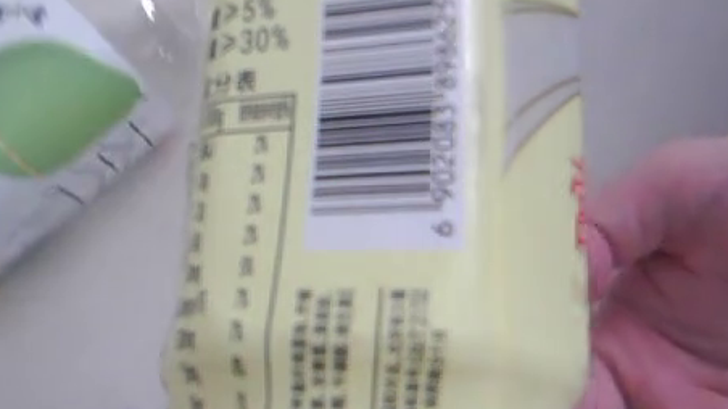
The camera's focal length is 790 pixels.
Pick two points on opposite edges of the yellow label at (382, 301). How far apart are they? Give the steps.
Real size ≈ 5.0 cm
Endpoints: (183, 289), (588, 315)
Apparent size = √((588 − 183)² + (315 − 289)²) = 406 px
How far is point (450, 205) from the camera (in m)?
0.09
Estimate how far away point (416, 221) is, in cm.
8.9
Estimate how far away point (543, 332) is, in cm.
9.2
